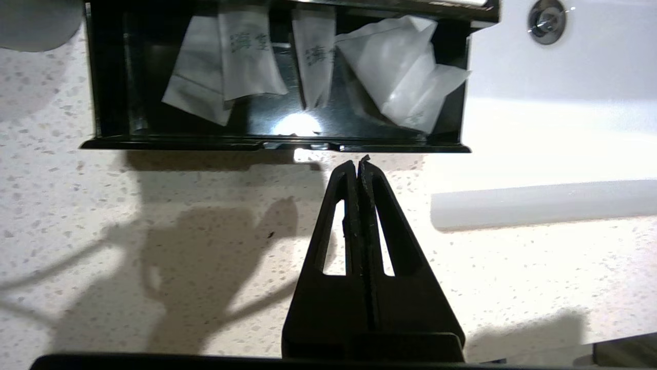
Does the crumpled white packet at (408, 78) lie beyond 0.3 m of the camera? Write 1 for yes and 0 for no.
=> 0
nearer the camera? point (485, 93) or point (392, 19)
=> Point (392, 19)
Estimate how far from the lens the toiletries at (247, 51) is. Measure in m.
=> 0.183 m
Where along the depth axis is point (103, 251), counting from the camera, in m?
=> 0.221 m
Of point (505, 186) and point (105, 216), is the latter farther from the camera? Write 1 for yes and 0 for no.
=> 0
Please tell me the depth of point (328, 102) as seen from the camera. Measure in m.
=> 0.218 m
